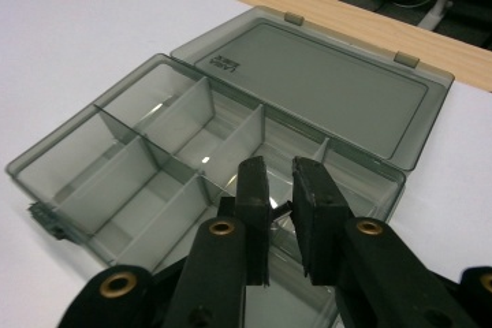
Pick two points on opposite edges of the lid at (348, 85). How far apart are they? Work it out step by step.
Physical size ≈ 20.1 cm
Endpoints: (219, 27), (432, 124)
Size in pixels = sqrt((432 - 219)^2 + (124 - 27)^2) = 234 px
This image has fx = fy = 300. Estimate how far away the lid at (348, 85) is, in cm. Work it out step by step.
Distance from the camera = focal length * physical size / size in pixels = 300 * 20.1 / 234 = 25.8 cm
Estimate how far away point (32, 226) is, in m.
0.20
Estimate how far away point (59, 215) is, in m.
0.16
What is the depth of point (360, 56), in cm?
27.3
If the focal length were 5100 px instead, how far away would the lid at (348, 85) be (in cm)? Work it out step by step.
Distance from the camera = focal length * physical size / size in pixels = 5100 * 20.1 / 234 = 438.1 cm
